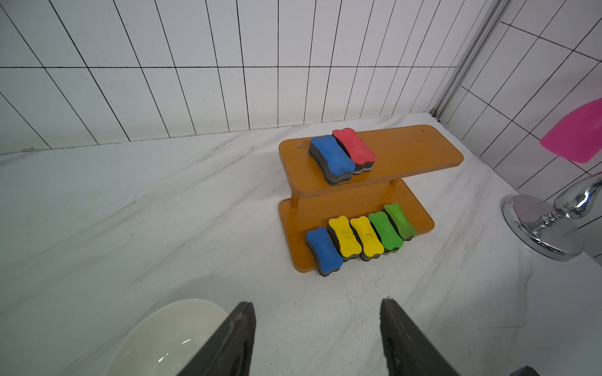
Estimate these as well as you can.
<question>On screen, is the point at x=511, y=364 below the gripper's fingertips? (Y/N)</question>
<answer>Y.</answer>
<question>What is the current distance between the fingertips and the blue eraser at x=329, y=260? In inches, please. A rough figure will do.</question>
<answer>Estimated at 9 in.</answer>
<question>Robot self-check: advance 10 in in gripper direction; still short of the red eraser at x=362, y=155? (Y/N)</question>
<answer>N</answer>
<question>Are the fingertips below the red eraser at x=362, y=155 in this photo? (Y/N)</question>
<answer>Y.</answer>
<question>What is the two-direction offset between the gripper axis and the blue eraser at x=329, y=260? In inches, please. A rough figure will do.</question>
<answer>Move 1 in right and 6 in down.</answer>
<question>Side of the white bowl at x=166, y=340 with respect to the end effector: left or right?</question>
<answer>left</answer>
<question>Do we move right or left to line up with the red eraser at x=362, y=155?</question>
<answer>Right for the red eraser at x=362, y=155.</answer>
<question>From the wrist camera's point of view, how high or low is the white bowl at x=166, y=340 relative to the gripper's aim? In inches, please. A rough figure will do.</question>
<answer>7 in down relative to the gripper axis.</answer>
